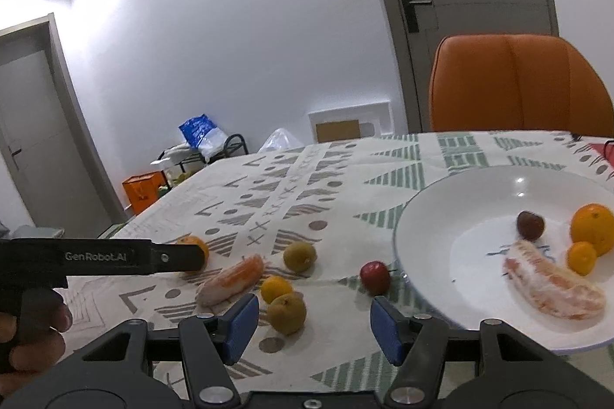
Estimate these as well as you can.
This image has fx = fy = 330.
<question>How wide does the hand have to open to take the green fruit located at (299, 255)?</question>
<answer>0.028 meters.</answer>
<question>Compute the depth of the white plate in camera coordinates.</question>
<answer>0.250 meters.</answer>
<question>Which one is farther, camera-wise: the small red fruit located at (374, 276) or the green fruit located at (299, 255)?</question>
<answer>The green fruit.</answer>
